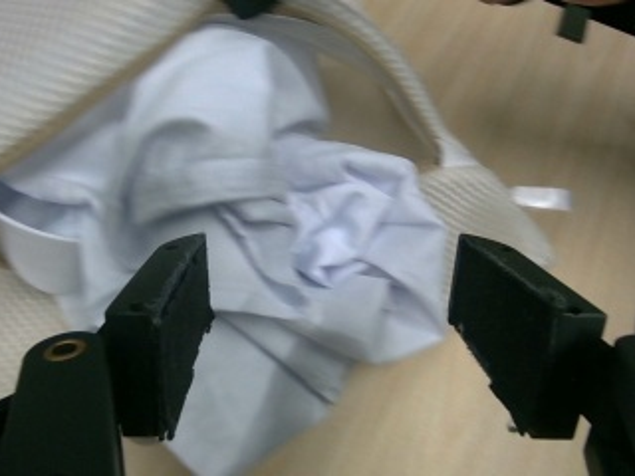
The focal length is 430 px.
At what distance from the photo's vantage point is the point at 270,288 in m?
0.16

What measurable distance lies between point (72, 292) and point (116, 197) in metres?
0.06

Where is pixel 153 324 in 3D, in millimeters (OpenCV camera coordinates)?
(-26, 14, 66)

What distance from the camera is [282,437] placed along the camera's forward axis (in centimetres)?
17.3

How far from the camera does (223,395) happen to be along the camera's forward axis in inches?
6.50

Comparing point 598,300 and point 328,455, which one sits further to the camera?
point 598,300

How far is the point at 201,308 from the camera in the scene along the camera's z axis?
0.10 meters

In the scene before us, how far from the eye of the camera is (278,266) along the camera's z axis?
0.16 metres

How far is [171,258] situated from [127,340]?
24 millimetres

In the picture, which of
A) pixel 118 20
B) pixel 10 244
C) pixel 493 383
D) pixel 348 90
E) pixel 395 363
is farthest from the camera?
pixel 348 90

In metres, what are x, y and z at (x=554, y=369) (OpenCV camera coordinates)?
(0.039, 0.022, 0.072)

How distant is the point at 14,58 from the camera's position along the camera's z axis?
0.15m

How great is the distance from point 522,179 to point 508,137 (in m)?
0.03

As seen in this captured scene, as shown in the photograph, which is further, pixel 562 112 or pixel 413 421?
pixel 562 112

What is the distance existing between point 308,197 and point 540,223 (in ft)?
0.48

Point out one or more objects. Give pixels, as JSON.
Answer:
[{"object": "crumpled white shirt", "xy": [290, 229]}]

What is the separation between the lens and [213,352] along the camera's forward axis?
0.17 m

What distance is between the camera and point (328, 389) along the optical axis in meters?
0.18
